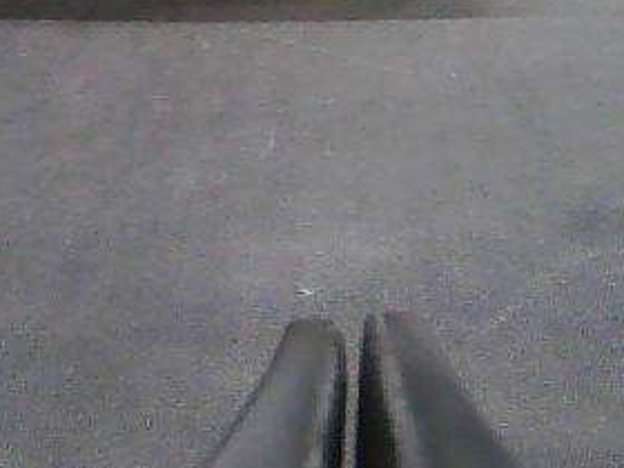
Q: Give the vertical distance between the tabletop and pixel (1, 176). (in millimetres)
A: It's 0 millimeters up.
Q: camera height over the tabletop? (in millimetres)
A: The camera is at 250 millimeters.
